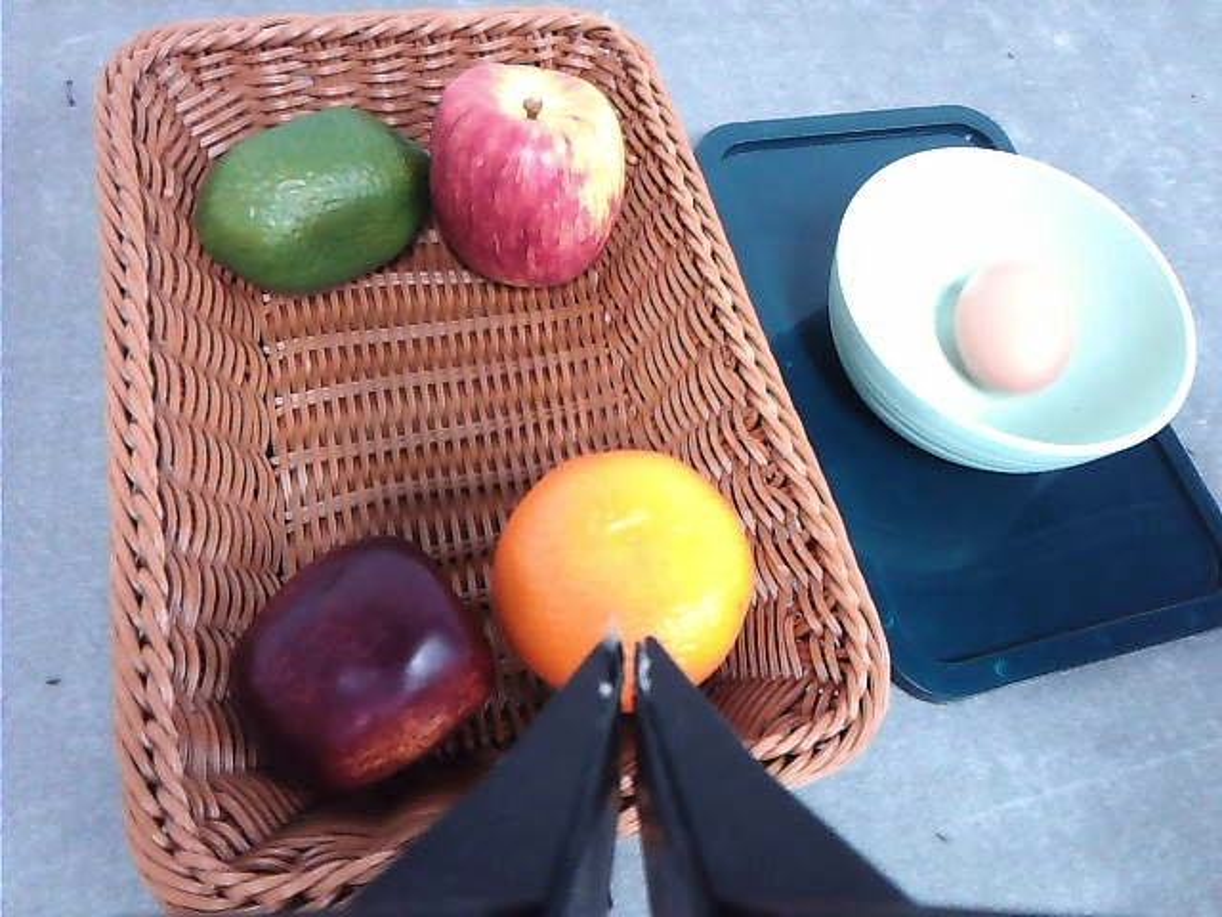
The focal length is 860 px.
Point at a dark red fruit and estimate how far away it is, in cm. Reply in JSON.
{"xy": [363, 660], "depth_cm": 21.8}
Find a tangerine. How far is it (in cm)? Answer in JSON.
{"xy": [625, 562], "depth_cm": 23.8}
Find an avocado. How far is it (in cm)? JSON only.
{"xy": [316, 195], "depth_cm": 29.0}
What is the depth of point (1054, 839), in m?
0.296
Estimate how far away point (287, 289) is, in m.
0.309
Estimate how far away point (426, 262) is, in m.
0.345
